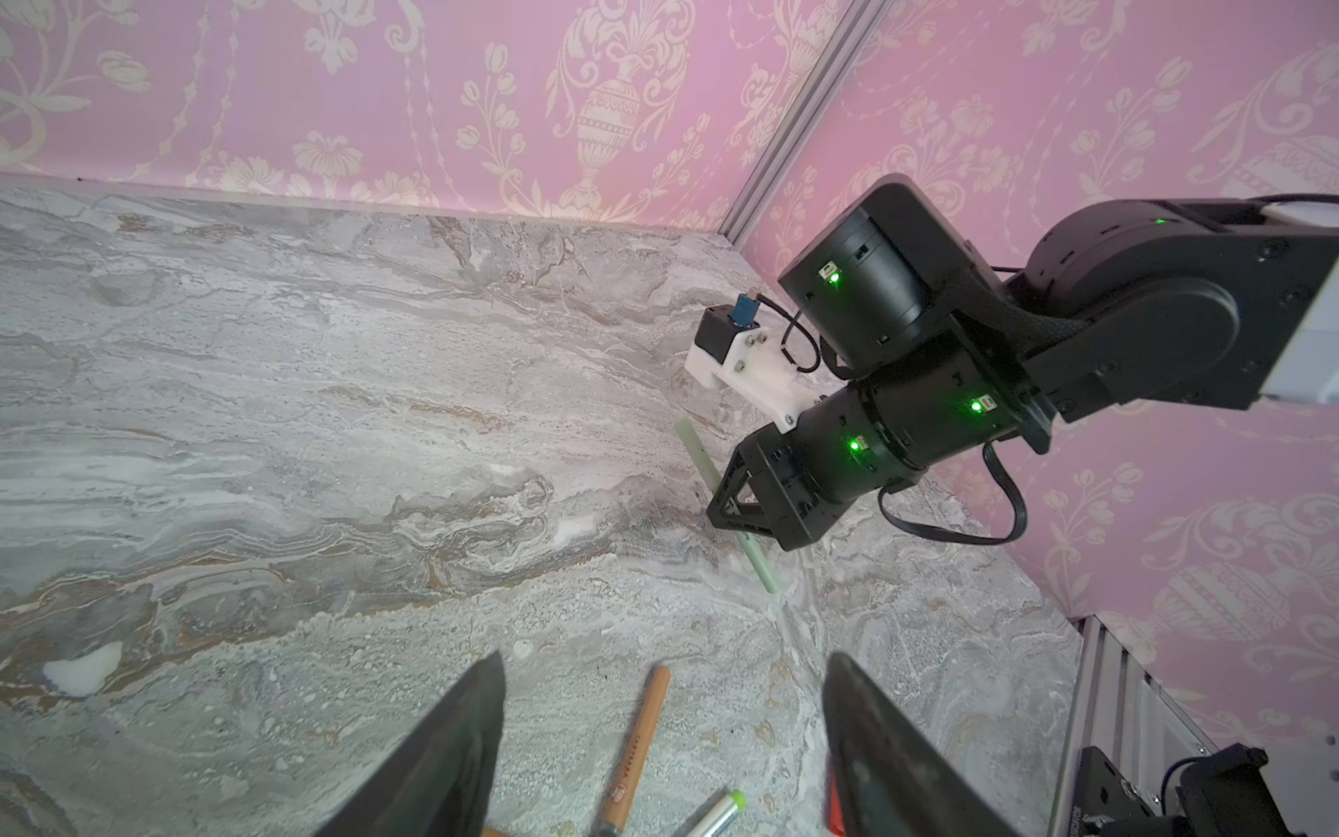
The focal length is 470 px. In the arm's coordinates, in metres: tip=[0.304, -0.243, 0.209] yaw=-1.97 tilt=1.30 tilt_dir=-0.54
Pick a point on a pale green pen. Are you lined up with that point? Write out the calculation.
Pale green pen: at (685, 428)
Spot straight below the gripper: (472, 819)
Error right in the image ≈ 0.118 m
Error up in the image ≈ 0.280 m
Image right, in the arm's axes = (cos(yaw), sin(yaw)) = (cos(-1.97), sin(-1.97)) = (-0.389, -0.921)
Image up, in the arm's axes = (-sin(yaw), cos(yaw)) = (0.921, -0.389)
Move = error right × image right + error up × image up = 0.118 × (-0.389, -0.921) + 0.280 × (0.921, -0.389) = (0.212, -0.218) m
Target = tip + move = (0.304, -0.243) + (0.212, -0.218) = (0.516, -0.461) m
Distance to move = √(0.212² + (-0.218)²) = 0.304 m
Lined up (within 0.02 m)? 0.304 ≥ 0.02, so no
